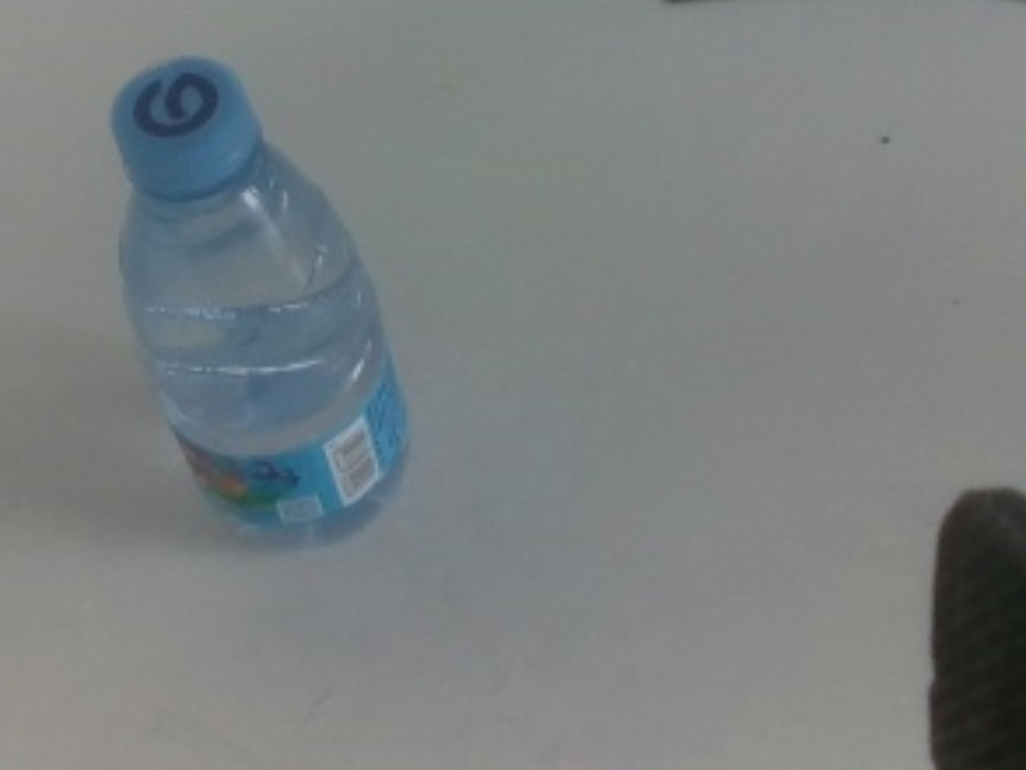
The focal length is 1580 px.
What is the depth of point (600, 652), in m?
0.426
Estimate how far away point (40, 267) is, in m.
0.548
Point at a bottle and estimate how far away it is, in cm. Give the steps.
Position in the image: (250, 306)
Endpoints: (134, 334), (357, 253)
Size in pixels = √((357 - 134)² + (334 - 253)²) = 237 px
Physical size ≈ 5.9 cm
Depth = focal length · physical size / size in pixels = 1580 · 5.9 / 237 = 39.3 cm
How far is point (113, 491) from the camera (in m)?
0.483
